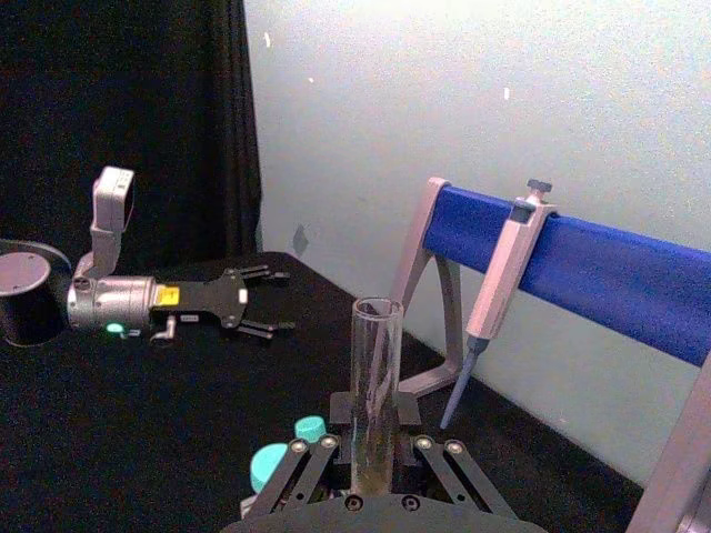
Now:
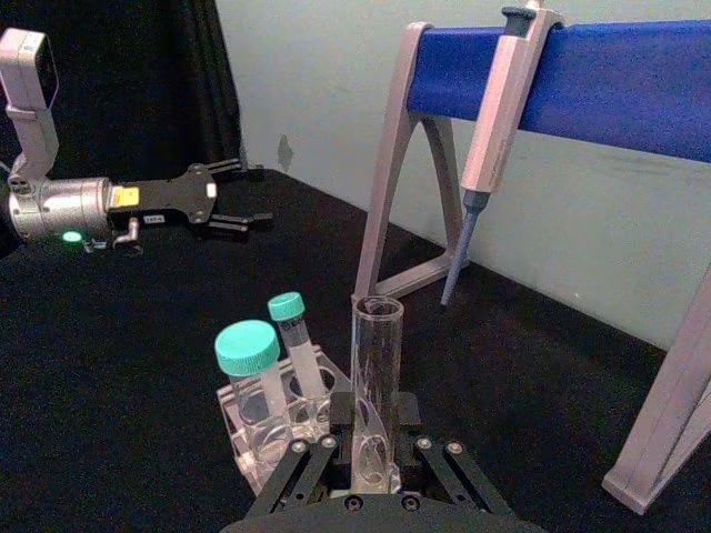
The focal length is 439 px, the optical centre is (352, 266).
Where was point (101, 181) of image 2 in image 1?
[149, 281]
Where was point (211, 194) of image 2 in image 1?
[243, 300]
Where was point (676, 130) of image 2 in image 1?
[642, 322]
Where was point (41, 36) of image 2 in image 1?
[131, 174]
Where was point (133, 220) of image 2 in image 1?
[171, 318]
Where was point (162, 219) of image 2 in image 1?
[196, 318]
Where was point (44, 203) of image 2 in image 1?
[98, 298]
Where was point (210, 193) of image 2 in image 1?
[242, 299]
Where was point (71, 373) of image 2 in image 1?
[91, 455]
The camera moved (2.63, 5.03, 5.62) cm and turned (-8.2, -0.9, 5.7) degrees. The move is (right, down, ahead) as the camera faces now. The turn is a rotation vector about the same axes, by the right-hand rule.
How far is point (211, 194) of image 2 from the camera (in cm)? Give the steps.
Match in image 1: (243, 300)
Lens distortion: small
Without the rotation = (243, 300) rotated by (8.2, 0.9, -5.7) degrees = (251, 247)
Disparity in y = 247 - 194 = 53 px
Pixels from centre = 247 - 266 = -19 px
Depth = (focal length * move down - pixels from centre * move ahead) / disparity = (439 * 5.03 - (-19) * 5.62) / 53 = (2208.17 - (-106.78)) / 53 = 2314.95 / 53 = 43.7 cm
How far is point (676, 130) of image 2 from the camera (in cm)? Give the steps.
Match in image 1: (642, 322)
Lens distortion: small
Without the rotation = (642, 322) rotated by (8.2, 0.9, -5.7) degrees = (652, 230)
Disparity in y = 230 - 130 = 100 px
Pixels from centre = 230 - 266 = -36 px
Depth = (focal length * move down - pixels from centre * move ahead) / disparity = (439 * 5.03 - (-36) * 5.62) / 100 = (2208.17 - (-202.32)) / 100 = 2410.49 / 100 = 24.1 cm
